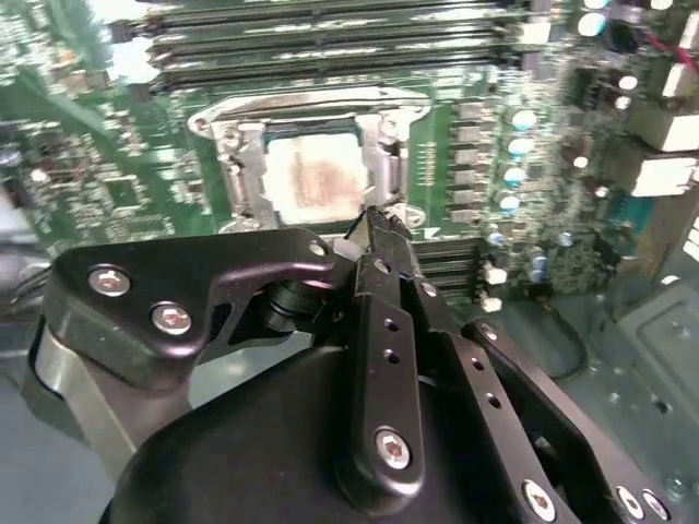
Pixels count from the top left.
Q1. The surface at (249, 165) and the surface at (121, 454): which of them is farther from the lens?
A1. the surface at (249, 165)

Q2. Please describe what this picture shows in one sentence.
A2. A black mechanical gripper with metal screws is positioned in front of a green circuit board that has a processor socket, long dark slots and various small components.

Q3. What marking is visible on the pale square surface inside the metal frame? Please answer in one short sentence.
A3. It has a brownish, smudged patch on it.

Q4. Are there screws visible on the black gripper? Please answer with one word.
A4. Yes

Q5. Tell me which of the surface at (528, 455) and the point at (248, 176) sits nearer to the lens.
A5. the surface at (528, 455)

